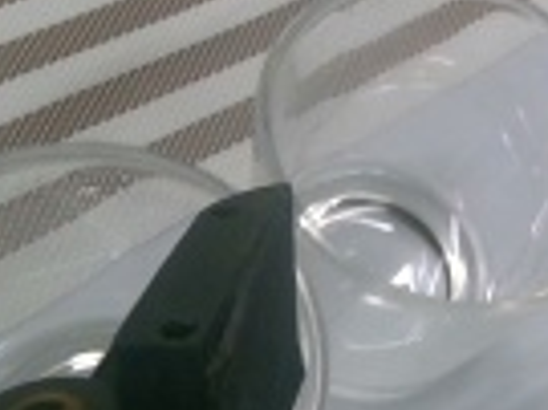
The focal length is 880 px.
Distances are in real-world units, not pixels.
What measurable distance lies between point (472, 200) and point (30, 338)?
0.12 metres

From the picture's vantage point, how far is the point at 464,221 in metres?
0.25

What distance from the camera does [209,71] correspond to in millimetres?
259

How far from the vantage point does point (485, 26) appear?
188mm

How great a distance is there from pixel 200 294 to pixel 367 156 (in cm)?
17.6

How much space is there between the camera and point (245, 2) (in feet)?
0.89

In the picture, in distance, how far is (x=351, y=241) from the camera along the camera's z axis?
0.24 m

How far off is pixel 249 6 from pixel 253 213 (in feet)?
0.60

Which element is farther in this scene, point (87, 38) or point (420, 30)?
point (87, 38)

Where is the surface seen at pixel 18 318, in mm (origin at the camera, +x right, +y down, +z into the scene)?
(-58, 27, 218)

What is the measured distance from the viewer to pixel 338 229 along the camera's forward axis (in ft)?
0.79

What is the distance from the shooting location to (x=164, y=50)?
0.26m

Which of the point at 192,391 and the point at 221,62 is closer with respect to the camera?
the point at 192,391

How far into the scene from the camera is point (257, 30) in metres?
0.27

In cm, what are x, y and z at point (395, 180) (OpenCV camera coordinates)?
(3.5, -0.7, 25.1)

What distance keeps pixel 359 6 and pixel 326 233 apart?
0.08 meters
